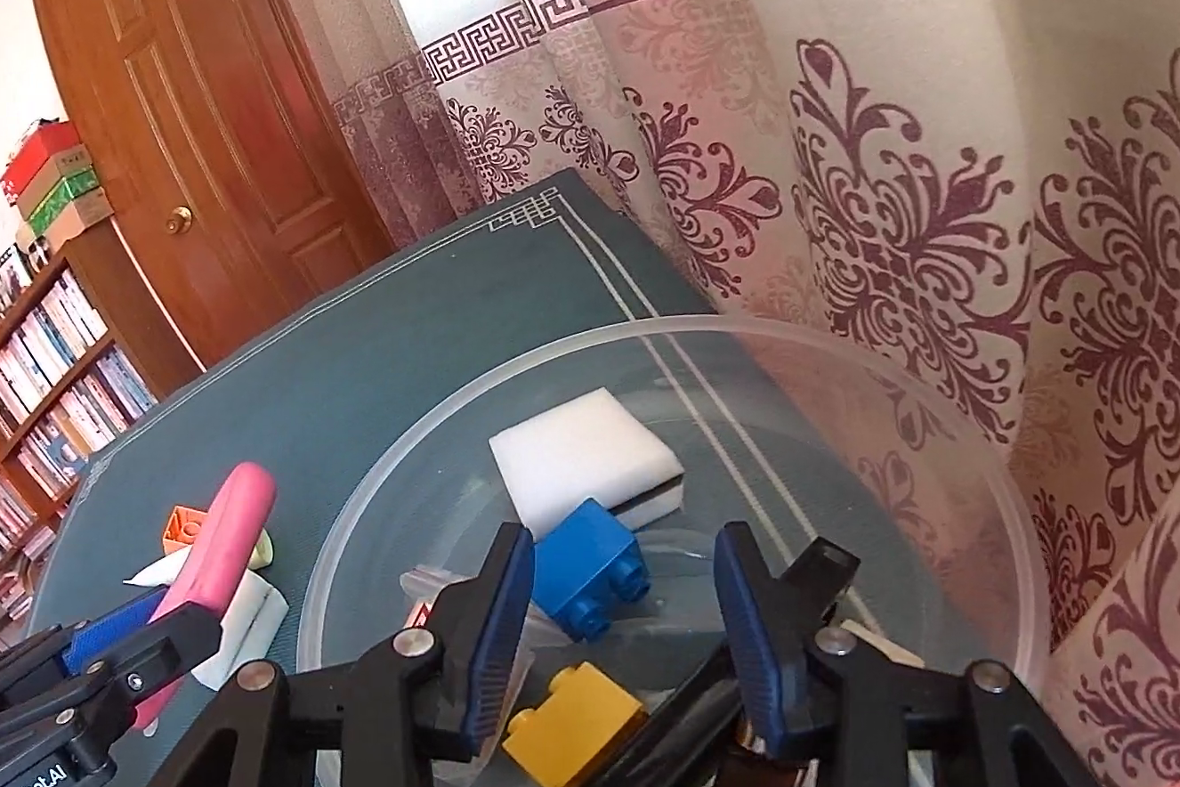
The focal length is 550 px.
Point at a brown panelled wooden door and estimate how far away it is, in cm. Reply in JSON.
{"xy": [215, 82], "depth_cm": 88.0}
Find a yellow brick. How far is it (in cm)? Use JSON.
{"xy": [576, 732], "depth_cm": 11.2}
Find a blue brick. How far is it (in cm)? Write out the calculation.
Location: (587, 571)
Edges: (543, 613), (631, 531)
Size in the image = sqrt((631 - 543)**2 + (613 - 531)**2) = 120 px
Actual size ~ 3.2 cm
Distance = focal length * actual size / size in the image = 550 * 3.2 / 120 = 14.7 cm
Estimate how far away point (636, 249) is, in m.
0.35
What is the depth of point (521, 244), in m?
0.43
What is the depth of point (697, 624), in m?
0.16
